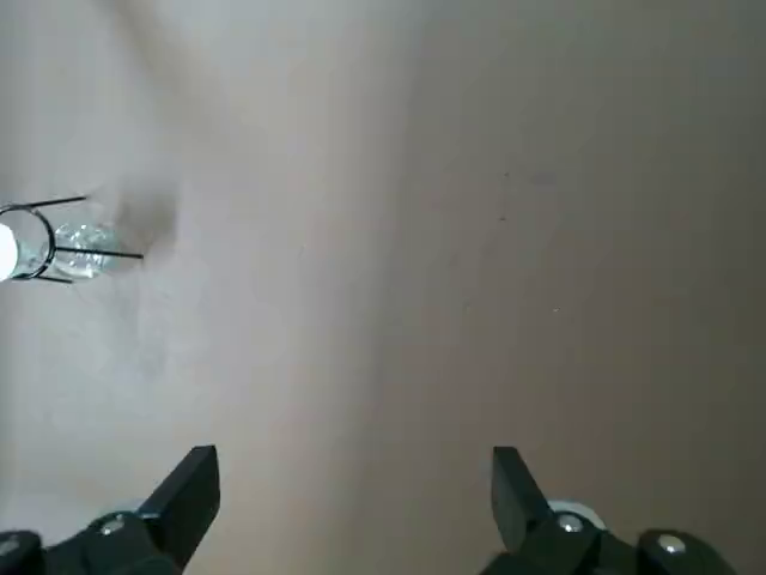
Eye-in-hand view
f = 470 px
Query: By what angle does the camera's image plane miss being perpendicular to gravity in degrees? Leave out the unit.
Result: 6
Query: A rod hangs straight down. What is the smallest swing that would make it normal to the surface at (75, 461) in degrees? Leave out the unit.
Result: 0
